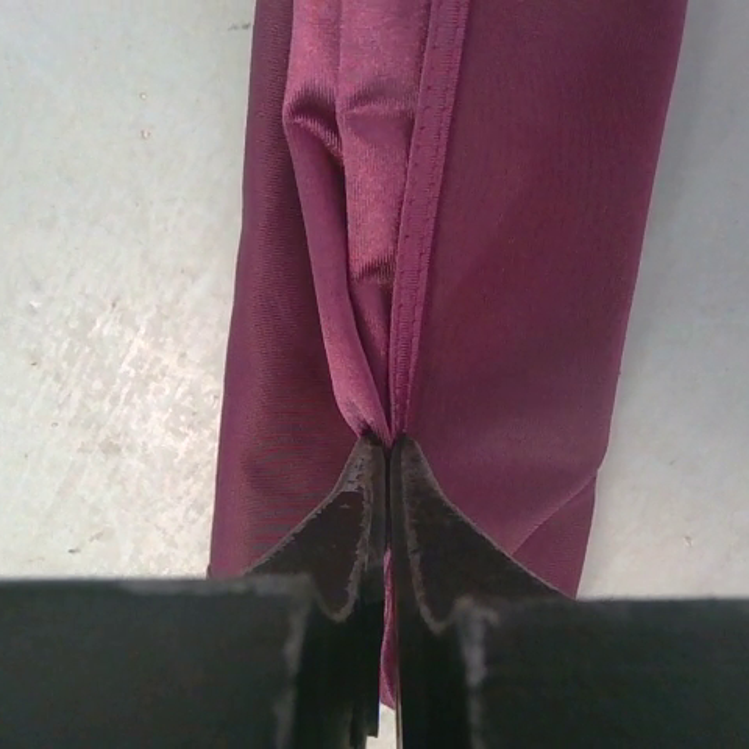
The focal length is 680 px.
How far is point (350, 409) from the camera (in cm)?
14.6
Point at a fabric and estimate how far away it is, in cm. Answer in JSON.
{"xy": [456, 117], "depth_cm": 13.5}
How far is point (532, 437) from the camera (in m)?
0.158
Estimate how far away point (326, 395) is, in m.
0.163
